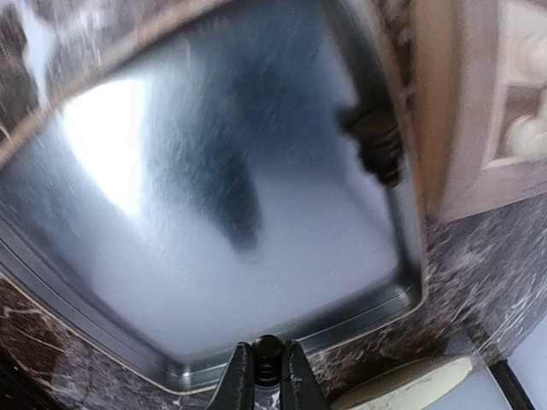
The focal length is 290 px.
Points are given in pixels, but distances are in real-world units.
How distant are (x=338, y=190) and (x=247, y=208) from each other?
35 millimetres

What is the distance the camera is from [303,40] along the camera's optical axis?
8.0cm

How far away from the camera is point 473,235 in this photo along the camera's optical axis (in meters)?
0.145

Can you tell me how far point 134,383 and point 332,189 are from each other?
0.194 meters

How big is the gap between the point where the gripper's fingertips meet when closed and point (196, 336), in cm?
7.0

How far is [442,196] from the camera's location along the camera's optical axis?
9.2cm

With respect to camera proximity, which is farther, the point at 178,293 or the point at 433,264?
the point at 433,264

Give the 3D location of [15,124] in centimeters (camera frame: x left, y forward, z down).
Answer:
(9.0, 7.6, -2.9)

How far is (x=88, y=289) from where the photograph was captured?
0.119 meters

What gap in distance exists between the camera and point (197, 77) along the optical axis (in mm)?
81

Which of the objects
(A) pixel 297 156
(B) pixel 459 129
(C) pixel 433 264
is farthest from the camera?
(C) pixel 433 264

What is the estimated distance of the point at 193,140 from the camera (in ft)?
0.302

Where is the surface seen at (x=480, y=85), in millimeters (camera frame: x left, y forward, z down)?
(-68, 70, -38)

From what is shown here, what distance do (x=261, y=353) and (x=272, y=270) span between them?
0.163 ft

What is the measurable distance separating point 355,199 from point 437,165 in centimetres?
3.6

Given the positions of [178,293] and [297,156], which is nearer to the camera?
[297,156]

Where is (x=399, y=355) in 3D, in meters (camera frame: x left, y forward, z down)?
(-0.117, 0.214, 0.131)

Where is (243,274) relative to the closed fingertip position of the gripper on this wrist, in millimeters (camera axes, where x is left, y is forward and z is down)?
(10, 33, -21)

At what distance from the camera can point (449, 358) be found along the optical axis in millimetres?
197

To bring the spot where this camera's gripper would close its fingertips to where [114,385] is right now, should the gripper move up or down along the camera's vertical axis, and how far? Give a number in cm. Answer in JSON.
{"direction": "down", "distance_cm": 8.6}

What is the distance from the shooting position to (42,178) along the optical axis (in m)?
0.088

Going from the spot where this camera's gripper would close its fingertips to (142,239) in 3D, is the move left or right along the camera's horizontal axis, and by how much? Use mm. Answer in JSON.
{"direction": "left", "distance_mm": 49}

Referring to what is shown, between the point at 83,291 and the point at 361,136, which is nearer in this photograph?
the point at 361,136

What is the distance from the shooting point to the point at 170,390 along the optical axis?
154mm

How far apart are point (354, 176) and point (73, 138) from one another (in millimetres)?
103

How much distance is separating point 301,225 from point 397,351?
6.90 inches

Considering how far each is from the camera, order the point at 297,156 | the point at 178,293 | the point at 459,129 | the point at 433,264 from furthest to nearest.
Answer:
1. the point at 433,264
2. the point at 178,293
3. the point at 297,156
4. the point at 459,129
